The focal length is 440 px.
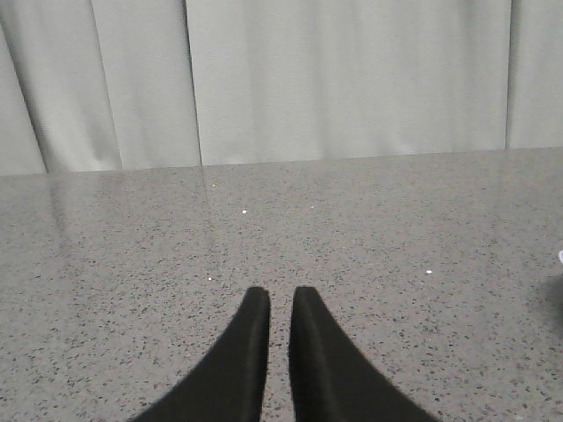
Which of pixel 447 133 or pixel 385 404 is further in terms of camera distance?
pixel 447 133

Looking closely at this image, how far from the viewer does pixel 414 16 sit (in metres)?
0.565

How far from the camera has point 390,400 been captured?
69 millimetres

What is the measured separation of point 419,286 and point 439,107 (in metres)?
0.373

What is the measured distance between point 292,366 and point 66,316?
25.4cm

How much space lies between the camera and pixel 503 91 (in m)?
0.592

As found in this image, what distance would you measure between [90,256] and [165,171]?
0.831 feet

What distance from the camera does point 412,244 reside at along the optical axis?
369 mm

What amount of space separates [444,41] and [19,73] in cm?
58.5

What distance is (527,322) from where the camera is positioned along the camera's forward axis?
267 mm

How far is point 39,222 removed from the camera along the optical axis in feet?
1.558

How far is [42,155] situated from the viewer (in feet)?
2.150

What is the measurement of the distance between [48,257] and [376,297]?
11.35 inches

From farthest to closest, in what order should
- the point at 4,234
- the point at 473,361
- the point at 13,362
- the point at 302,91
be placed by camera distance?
the point at 302,91, the point at 4,234, the point at 13,362, the point at 473,361

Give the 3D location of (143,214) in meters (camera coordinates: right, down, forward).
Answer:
(-0.149, 0.004, 0.476)

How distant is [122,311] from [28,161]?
0.455 meters

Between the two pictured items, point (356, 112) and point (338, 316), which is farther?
point (356, 112)

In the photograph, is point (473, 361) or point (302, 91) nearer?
point (473, 361)

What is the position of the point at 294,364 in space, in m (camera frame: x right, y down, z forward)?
(0.003, 0.035, 0.102)

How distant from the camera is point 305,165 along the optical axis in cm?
60.9

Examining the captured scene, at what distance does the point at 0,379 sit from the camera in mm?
254

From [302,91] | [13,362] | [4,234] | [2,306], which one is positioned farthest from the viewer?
[302,91]

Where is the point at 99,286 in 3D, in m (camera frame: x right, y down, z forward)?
(-0.140, 0.058, 0.342)
